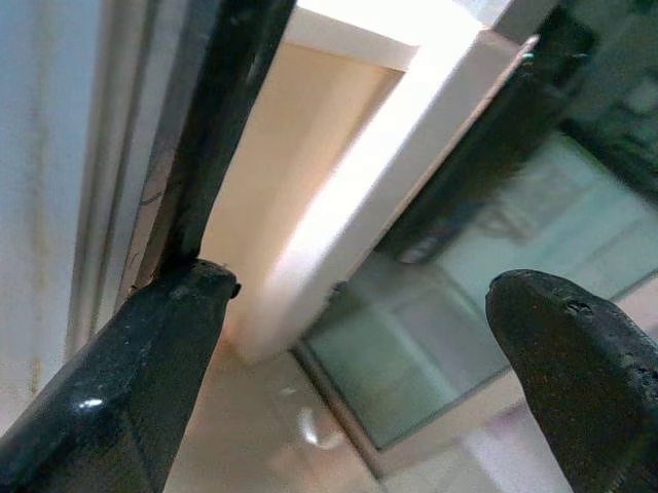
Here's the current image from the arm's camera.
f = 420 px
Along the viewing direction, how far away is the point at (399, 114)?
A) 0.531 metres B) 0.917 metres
A
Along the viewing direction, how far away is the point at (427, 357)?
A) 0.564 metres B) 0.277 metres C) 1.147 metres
C
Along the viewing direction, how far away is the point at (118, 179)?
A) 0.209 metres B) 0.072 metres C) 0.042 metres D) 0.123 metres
B
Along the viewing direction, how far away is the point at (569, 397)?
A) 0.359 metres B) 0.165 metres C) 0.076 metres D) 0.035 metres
C
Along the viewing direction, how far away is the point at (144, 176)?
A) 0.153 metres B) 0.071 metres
B
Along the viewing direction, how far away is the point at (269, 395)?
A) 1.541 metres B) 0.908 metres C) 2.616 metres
B
